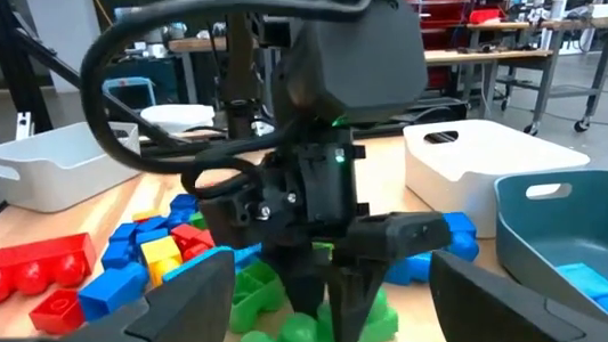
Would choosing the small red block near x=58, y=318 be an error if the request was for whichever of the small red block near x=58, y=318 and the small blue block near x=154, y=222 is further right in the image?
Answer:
yes
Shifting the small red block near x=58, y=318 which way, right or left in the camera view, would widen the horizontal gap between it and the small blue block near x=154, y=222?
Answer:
left
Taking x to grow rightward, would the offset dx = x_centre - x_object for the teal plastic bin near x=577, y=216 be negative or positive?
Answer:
negative
